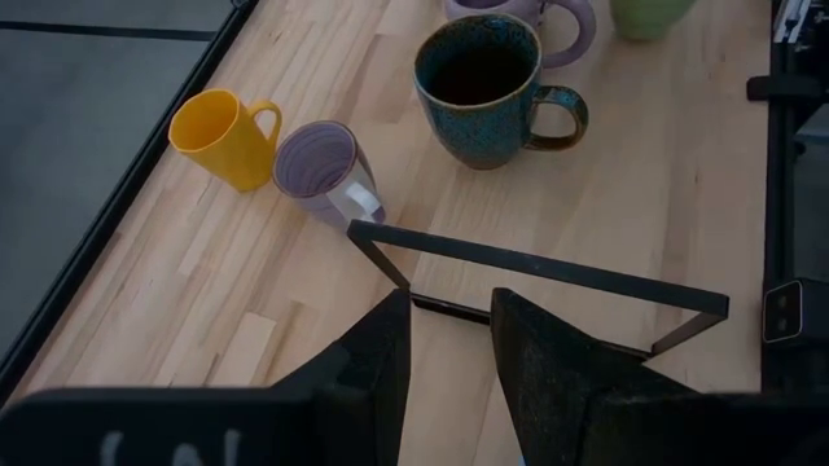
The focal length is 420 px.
If the dark teal mug near (486, 78) and the orange mug near (228, 136) were swept leftward together in the camera's view, which of the dark teal mug near (486, 78) or the orange mug near (228, 136) would be at the back, liable to be bumped from behind? -> The dark teal mug
If this photo were placed immediately to the left of another photo, would the orange mug near (228, 136) be closer to the join than to this photo's outer edge? -> No
